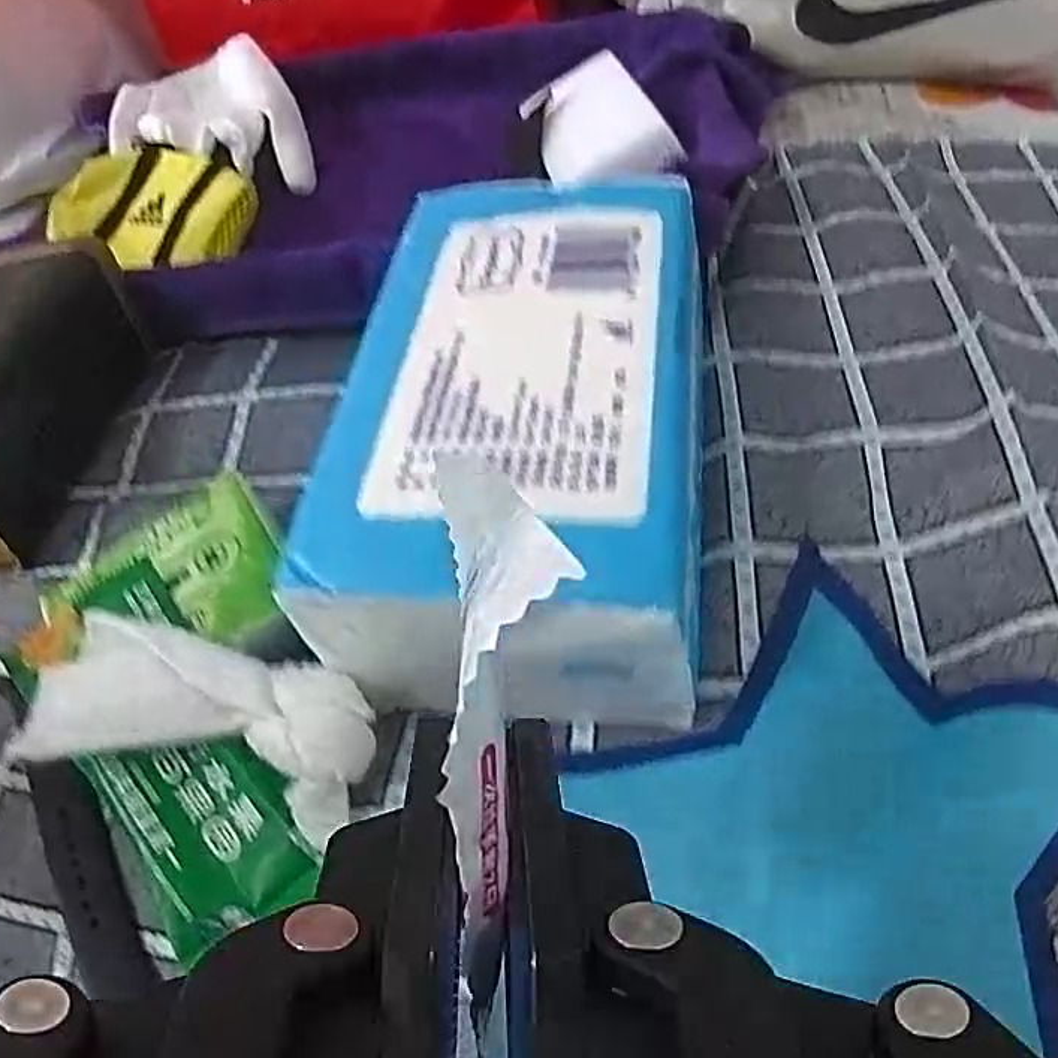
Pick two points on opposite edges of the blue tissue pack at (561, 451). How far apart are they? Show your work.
Real span ≈ 9.0 cm
Endpoints: (320, 447), (695, 454)
Apparent span = √((695 − 320)² + (454 − 447)²) = 375 px
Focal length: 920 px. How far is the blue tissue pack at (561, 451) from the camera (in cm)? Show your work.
Distance from the camera = focal length × real span / apparent span = 920 × 9.0 / 375 = 22.1 cm
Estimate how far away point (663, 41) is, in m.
0.403
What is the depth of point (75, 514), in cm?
31.3
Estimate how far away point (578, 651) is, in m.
0.195
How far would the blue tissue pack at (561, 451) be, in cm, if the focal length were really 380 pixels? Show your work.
Distance from the camera = focal length × real span / apparent span = 380 × 9.0 / 375 = 9.1 cm
